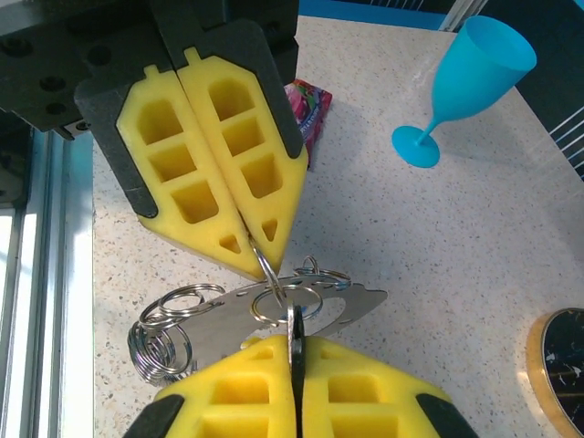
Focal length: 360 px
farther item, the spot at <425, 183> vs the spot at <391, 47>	spot at <391, 47>
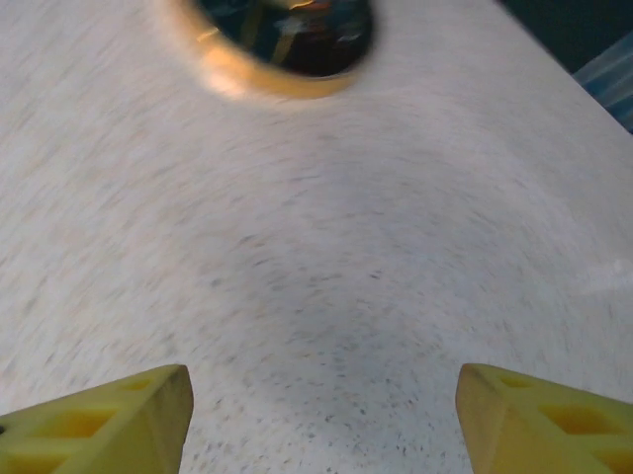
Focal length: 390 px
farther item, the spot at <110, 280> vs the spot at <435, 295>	spot at <435, 295>
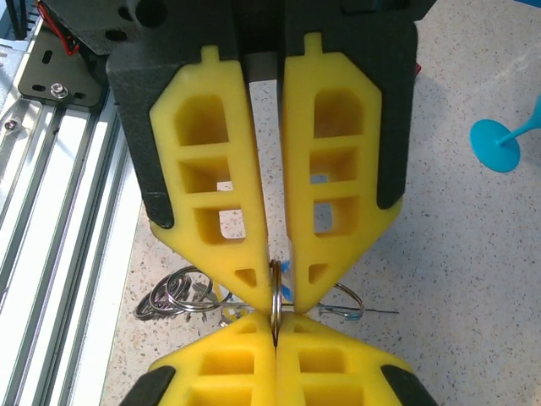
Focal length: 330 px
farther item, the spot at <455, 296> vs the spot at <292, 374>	spot at <455, 296>
